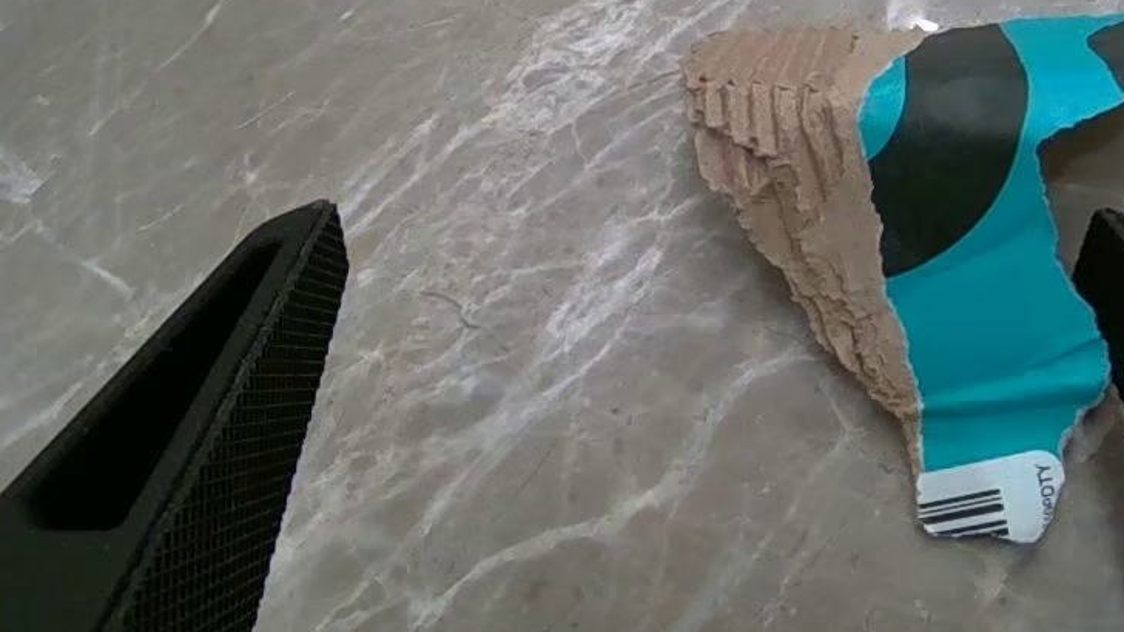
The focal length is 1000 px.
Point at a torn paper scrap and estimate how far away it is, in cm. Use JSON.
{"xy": [871, 131], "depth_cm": 12.0}
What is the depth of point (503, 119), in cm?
19.3
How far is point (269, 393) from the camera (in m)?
0.09
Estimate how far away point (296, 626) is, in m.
0.15
